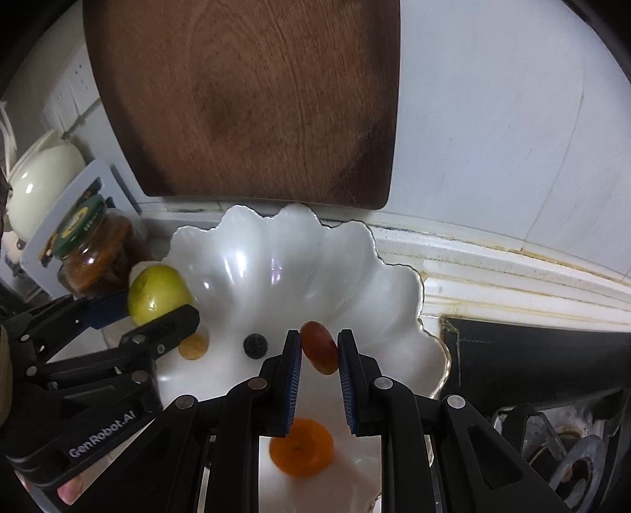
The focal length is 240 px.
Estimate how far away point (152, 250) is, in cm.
31.1
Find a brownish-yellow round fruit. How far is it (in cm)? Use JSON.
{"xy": [193, 346], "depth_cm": 19.4}
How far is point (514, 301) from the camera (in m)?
0.209
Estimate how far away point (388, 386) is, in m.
0.071
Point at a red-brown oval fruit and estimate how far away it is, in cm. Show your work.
Location: (318, 346)
Opposite edges: (306, 322), (332, 373)
Size in pixels = √((332 − 306)² + (373 − 322)²) = 57 px
Real size ≈ 2.9 cm
Distance = focal length × real size ÷ size in pixels = 240 × 2.9 ÷ 57 = 12.2 cm
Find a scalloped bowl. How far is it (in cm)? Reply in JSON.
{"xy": [255, 273], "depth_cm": 24.0}
